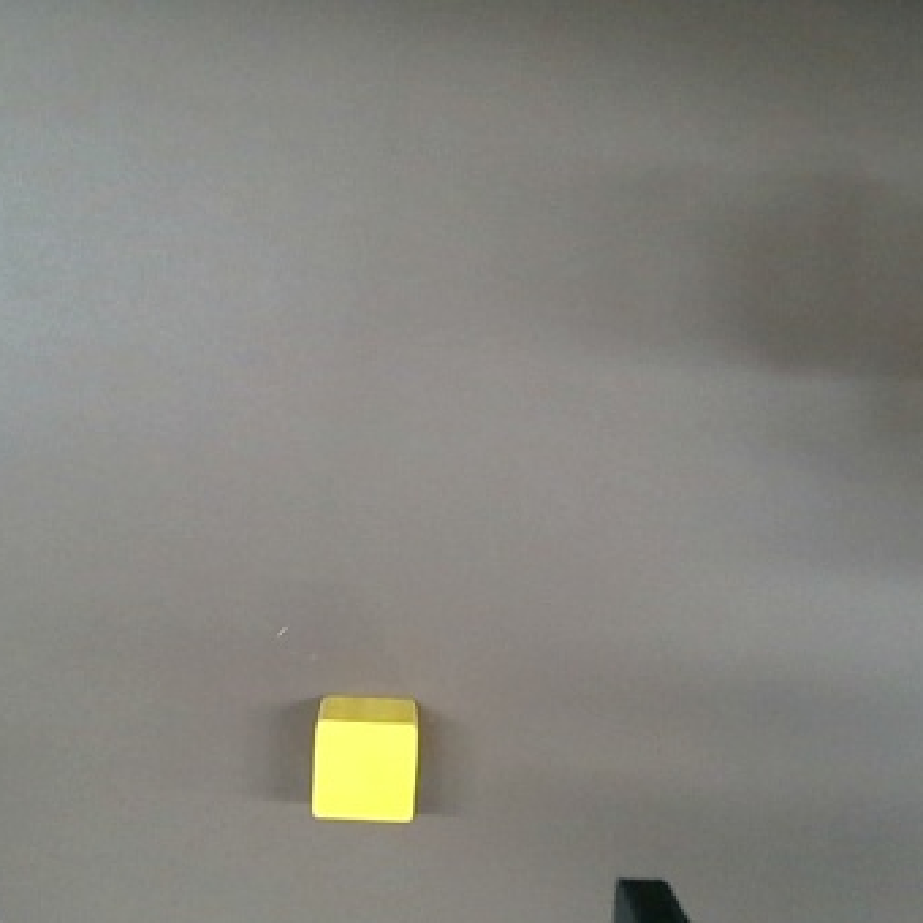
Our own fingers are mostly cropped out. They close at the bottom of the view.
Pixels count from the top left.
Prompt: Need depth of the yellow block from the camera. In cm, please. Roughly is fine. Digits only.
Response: 51

